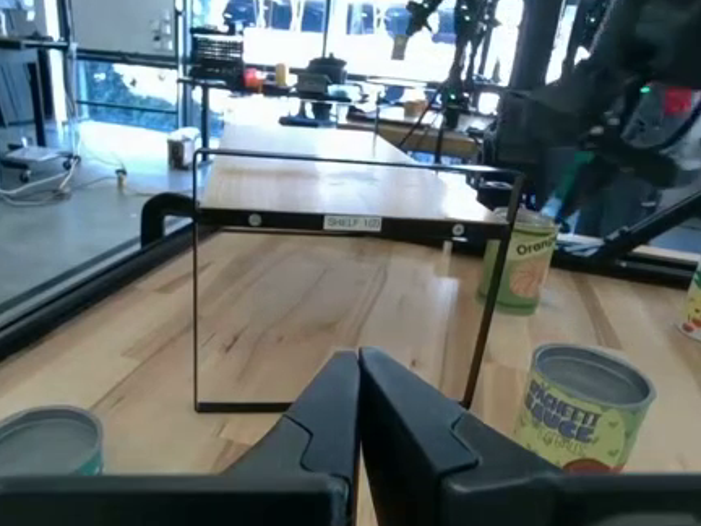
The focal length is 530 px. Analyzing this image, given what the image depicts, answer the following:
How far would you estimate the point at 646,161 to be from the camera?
1.442ft

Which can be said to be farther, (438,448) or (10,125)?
(10,125)

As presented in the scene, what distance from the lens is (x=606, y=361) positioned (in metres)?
0.321

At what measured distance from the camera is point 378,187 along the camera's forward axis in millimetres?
402

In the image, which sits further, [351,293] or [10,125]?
[10,125]

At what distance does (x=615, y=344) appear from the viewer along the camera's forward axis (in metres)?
0.531

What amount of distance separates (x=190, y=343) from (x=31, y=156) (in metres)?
3.797

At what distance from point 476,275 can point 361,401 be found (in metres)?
0.600

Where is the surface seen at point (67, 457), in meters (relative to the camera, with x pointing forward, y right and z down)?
(0.267, -0.153, 0.105)

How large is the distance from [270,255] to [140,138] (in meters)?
4.127

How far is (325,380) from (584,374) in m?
0.271

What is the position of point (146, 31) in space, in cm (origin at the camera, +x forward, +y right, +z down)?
(400.2, -158.6, -179.6)

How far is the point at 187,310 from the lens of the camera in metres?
0.489

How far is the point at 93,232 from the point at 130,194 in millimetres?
800

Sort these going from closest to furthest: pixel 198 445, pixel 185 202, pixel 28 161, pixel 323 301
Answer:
pixel 198 445 < pixel 323 301 < pixel 185 202 < pixel 28 161

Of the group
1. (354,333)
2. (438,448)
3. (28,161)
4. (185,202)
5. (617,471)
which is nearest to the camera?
(438,448)

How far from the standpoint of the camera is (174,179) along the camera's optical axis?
4.021 meters

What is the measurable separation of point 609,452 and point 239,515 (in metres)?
0.304

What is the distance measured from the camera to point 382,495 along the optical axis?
0.277ft

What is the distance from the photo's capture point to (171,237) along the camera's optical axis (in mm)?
621

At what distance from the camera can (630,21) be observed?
16.49 inches

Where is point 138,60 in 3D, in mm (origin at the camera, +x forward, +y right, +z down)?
(4071, -1681, -1600)

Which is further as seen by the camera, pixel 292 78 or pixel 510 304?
pixel 292 78
